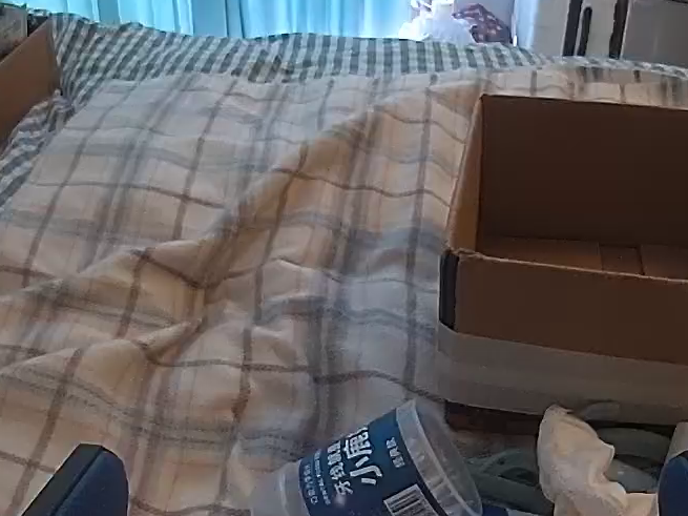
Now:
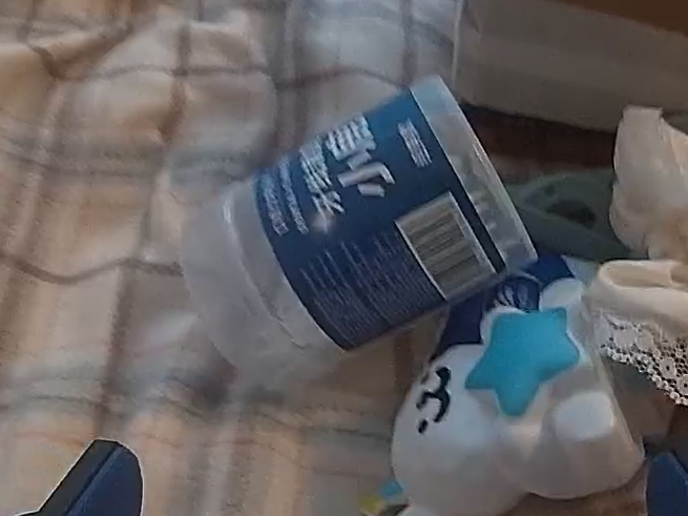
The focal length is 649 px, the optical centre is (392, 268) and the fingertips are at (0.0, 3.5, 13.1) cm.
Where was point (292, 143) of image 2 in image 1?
[325, 428]
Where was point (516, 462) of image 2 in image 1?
out of view
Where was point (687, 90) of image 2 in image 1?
[599, 386]
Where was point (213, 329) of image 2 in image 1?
out of view
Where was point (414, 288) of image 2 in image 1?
out of view
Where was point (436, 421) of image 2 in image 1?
out of view
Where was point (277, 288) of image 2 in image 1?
out of view
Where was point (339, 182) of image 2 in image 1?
[350, 475]
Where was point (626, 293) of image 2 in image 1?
out of view
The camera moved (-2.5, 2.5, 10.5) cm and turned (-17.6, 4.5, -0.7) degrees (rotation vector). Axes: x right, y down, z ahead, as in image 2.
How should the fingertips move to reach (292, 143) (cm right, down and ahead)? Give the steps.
Same point in image 1: (325, 428)
Lens distortion: too large to triangulate
Depth by eye ≈ 23.4 cm
Right of the camera = (x − centre x) × depth ÷ focal length = (292 − 392) × 23.4 ÷ 649 = -3.6 cm
Down from the camera = (y − centre y) × depth ÷ focal length = (143 − 268) × 23.4 ÷ 649 = -4.5 cm
From the fingertips = (right, down, depth) − fingertips = (-3.6, -4.5, 23.4) − (0.0, 3.5, 13.1) = (-3.6, -8.0, 10.3) cm
Would closing now pinch that exact spot? no
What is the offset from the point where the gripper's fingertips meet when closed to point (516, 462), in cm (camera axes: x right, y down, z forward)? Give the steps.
Same point in image 1: out of view, so can't triangulate
Depth by eye ≈ 13.1 cm
Right of the camera ≈ 2.6 cm
Down from the camera ≈ 4.1 cm
From the fingertips = (right, down, depth) − fingertips = (2.6, 4.1, 13.1) − (0.0, 3.5, 13.1) = (2.6, 0.6, 0.0) cm
Would closing now pinch that exact spot? maybe
